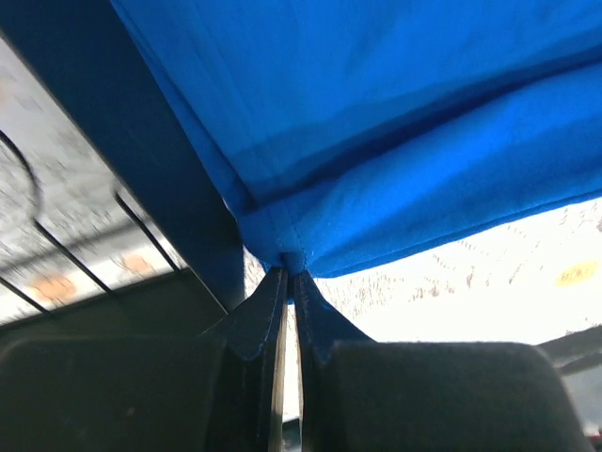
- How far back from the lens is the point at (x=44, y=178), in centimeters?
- It's 14.6 centimeters away.
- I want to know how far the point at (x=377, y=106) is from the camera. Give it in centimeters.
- Approximately 14.7 centimeters.
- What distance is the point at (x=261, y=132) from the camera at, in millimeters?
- It's about 144 millimeters away.
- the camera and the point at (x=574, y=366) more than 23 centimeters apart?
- Yes
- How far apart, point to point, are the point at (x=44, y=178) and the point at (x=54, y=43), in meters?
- They're about 0.095 meters apart.
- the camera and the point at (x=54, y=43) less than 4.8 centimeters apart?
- No
